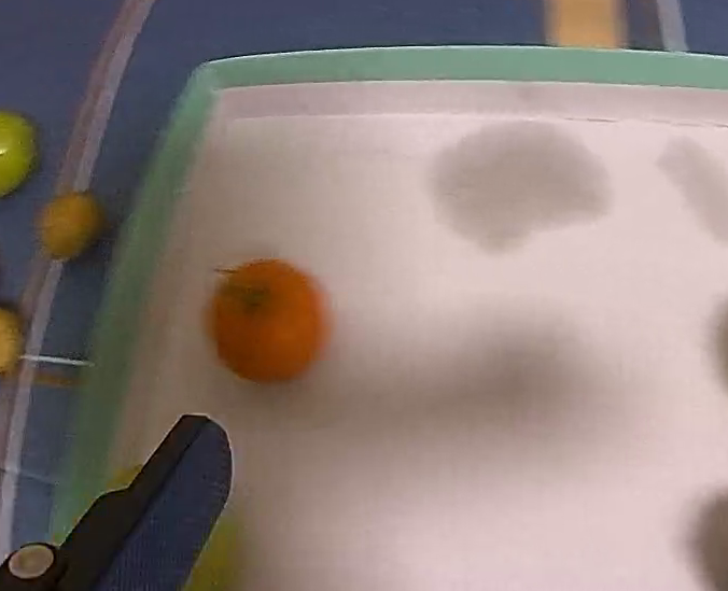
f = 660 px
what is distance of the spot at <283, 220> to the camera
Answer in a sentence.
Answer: The estimated depth of the spot at <283, 220> from the camera is 0.223 meters.
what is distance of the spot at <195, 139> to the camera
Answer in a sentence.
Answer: The estimated depth of the spot at <195, 139> from the camera is 0.225 meters.
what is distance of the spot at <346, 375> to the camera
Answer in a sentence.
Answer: The estimated depth of the spot at <346, 375> from the camera is 0.196 meters.
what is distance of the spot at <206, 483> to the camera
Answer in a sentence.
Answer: The estimated depth of the spot at <206, 483> from the camera is 0.103 meters.
